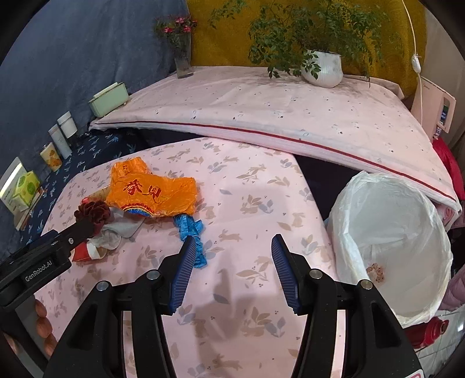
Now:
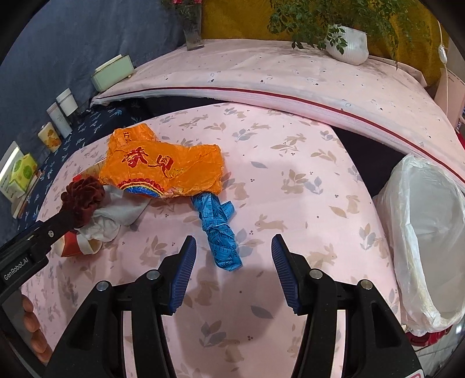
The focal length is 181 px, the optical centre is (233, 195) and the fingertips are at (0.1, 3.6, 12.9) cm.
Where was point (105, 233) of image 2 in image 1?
[110, 243]
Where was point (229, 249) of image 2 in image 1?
[197, 253]
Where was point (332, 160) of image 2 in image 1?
[285, 185]
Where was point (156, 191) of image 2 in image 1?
[148, 212]
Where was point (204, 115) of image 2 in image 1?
[187, 150]
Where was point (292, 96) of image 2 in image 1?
[258, 130]
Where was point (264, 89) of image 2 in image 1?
[235, 125]
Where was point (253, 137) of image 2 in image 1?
[223, 168]
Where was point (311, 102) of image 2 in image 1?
[274, 135]
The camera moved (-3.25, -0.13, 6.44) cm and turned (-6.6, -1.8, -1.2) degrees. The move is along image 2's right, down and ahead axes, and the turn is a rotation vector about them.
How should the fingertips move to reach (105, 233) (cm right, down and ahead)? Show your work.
In image 1: (110, 243)
Lens distortion: too large to triangulate
Depth ≈ 15.7 cm
Right of the camera ≈ -13.9 cm
Down from the camera ≈ 4.2 cm
Offset = (right, down, depth) - fingertips = (-13.9, 4.2, 15.7) - (0.1, 3.6, 12.9) = (-14.0, 0.6, 2.8) cm
If I closed now, would that point be between the fingertips? no
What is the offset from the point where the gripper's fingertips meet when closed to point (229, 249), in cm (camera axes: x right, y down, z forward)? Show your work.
In image 1: (197, 253)
Lens distortion: too large to triangulate
Depth ≈ 13.5 cm
Right of the camera = (x - centre x) × depth / focal length = (229 - 233) × 13.5 / 181 = -0.3 cm
Down from the camera = (y - centre y) × depth / focal length = (249 - 195) × 13.5 / 181 = 4.0 cm
Offset = (right, down, depth) - fingertips = (-0.3, 4.0, 13.5) - (0.1, 3.6, 12.9) = (-0.4, 0.4, 0.6) cm
If I closed now, would that point be between the fingertips? yes
